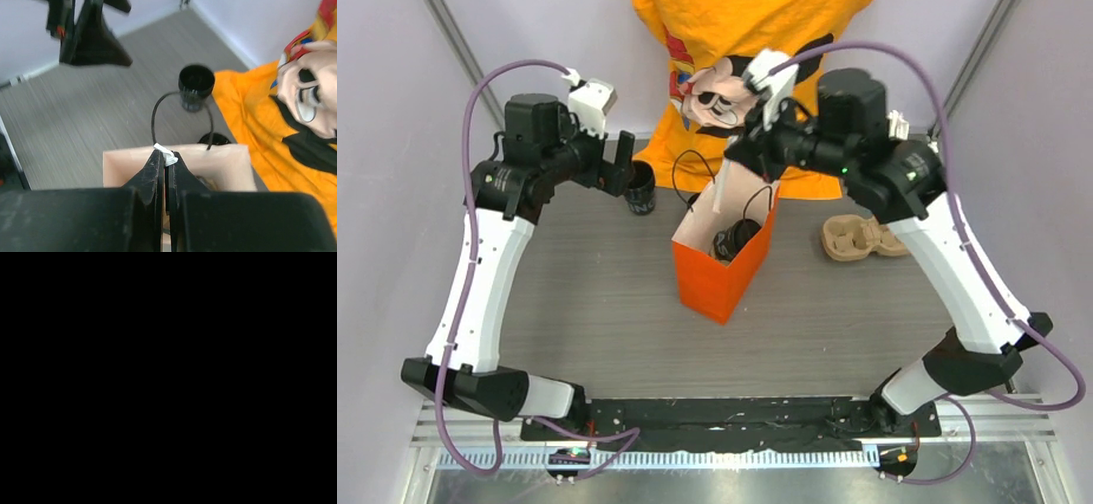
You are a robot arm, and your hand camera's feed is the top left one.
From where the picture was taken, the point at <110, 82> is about 696mm away.
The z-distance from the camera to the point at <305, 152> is 471mm.
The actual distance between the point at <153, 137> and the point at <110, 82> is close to 225mm.
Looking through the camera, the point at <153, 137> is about 622mm away.
